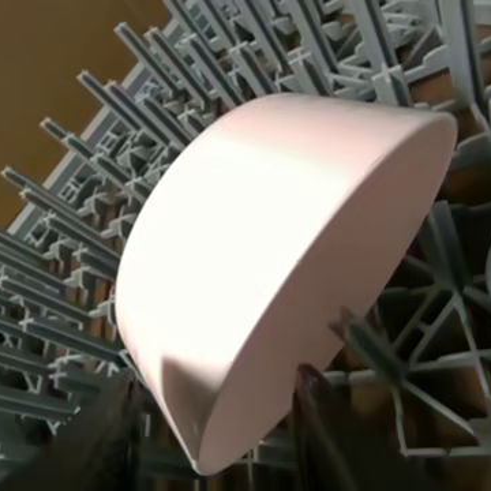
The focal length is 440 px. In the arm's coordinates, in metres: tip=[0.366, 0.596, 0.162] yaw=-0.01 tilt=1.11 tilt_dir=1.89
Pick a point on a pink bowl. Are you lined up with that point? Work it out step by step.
Pink bowl: pixel (285, 209)
Where the gripper would land if it went straight down: (206, 405)
Gap right in the image ~ 0.030 m
Gap up in the image ~ 0.030 m
Image right, in the arm's axes = (cos(yaw), sin(yaw)) = (cos(-0.01), sin(-0.01)) = (1.000, -0.010)
Image up, in the arm's axes = (-sin(yaw), cos(yaw)) = (0.010, 1.000)
Move = gap right * image right + gap up * image up = 0.030 * (1.000, -0.010) + 0.030 * (0.010, 1.000) = (0.030, 0.030) m
Goal = tip + move = (0.366, 0.596) + (0.030, 0.030) = (0.396, 0.626) m
Distance to move = sqrt(0.030**2 + 0.030**2) = 0.042 m
Lined up (within 0.02 m)? 0.042 >= 0.02, so no
